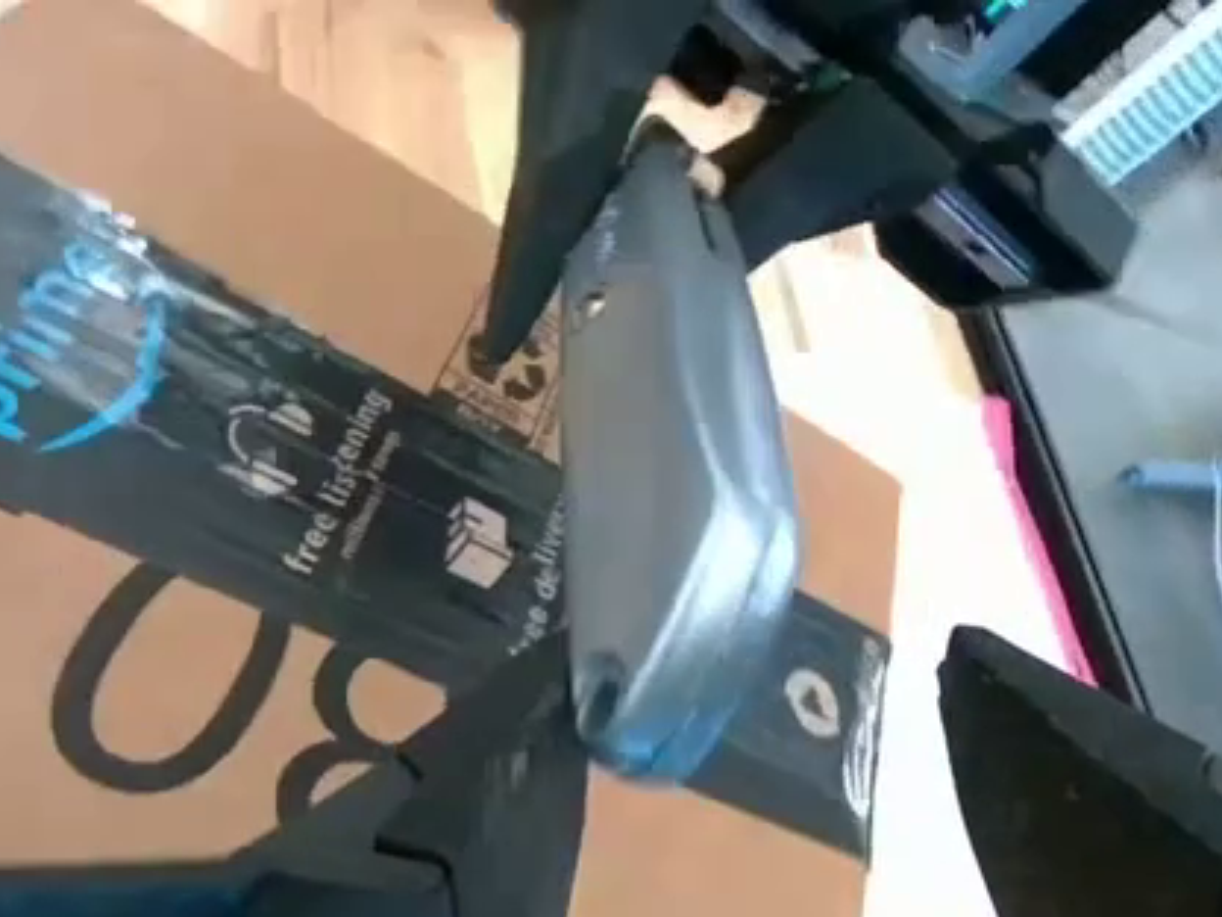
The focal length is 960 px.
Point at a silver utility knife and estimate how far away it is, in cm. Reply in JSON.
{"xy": [677, 465], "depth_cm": 11.7}
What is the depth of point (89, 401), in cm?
19.2
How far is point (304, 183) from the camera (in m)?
0.245
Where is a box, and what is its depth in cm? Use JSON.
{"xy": [154, 465], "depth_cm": 19.4}
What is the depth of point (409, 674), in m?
0.205
